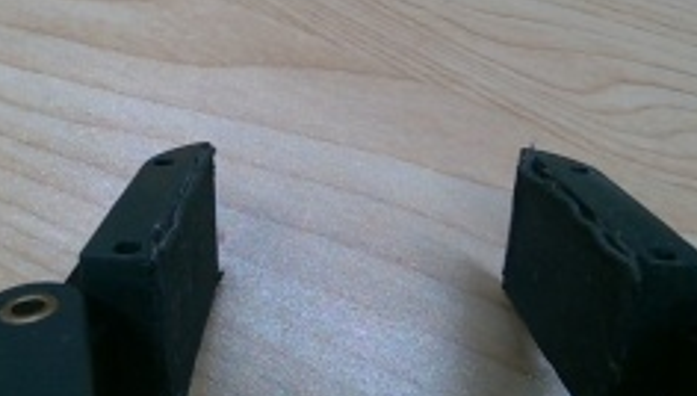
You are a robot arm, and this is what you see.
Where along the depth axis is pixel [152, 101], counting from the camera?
13 cm
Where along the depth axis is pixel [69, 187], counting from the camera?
11 cm
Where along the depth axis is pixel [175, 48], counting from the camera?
14 cm
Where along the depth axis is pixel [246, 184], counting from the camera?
12 cm
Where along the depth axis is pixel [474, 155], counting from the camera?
13 cm
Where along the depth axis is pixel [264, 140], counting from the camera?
13 cm
